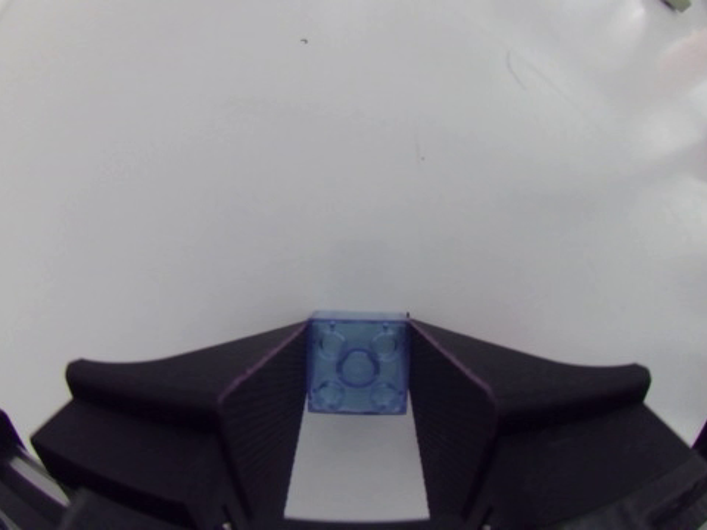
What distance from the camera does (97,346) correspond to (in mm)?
121

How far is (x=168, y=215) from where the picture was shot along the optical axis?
12.0 cm

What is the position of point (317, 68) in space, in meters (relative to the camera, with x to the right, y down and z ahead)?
(-0.015, -0.080, 0.119)

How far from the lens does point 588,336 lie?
116 mm

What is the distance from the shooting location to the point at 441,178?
0.387ft

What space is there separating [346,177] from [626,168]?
0.443ft

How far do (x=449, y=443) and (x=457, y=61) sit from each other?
5.47 inches

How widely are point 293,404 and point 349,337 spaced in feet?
0.087

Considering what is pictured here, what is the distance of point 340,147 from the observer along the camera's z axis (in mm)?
119

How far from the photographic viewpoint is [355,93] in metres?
0.119

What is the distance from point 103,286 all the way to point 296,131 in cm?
11.0

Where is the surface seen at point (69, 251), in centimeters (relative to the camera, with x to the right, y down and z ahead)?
(-14.0, -0.4, 12.1)

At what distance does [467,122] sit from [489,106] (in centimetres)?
1.4

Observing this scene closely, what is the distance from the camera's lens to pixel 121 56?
122 millimetres

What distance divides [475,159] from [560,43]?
92 millimetres

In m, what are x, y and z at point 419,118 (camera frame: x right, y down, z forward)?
(0.025, -0.056, 0.118)

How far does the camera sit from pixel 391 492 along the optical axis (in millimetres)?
117

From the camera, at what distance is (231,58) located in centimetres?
12.0
